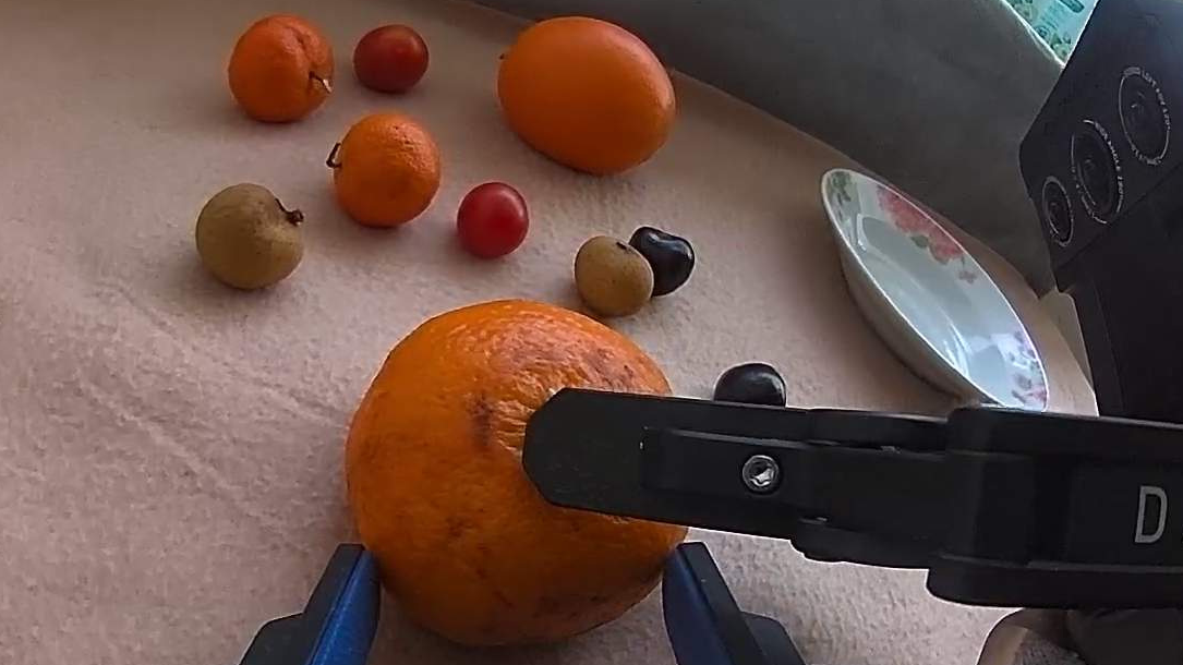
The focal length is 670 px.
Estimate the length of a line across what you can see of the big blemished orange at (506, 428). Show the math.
Actual size ≈ 6.6 cm
Opposite edges: (493, 301), (529, 645)
Size in pixels = sqrt((529 - 493)^2 + (645 - 301)^2) = 346 px
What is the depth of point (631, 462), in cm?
9.7
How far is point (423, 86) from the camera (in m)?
0.27
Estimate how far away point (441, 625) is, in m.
0.12
